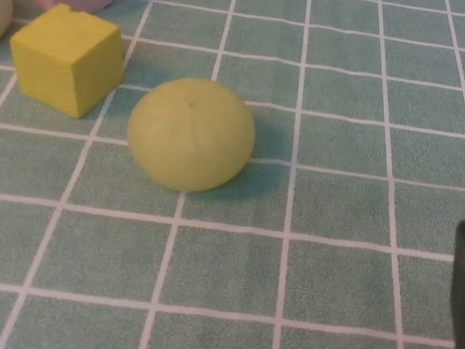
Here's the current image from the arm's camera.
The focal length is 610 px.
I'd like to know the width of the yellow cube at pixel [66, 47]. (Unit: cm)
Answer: Looks like 5.4cm.
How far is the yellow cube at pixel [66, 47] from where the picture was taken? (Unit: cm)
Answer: Its depth is about 28.0cm.
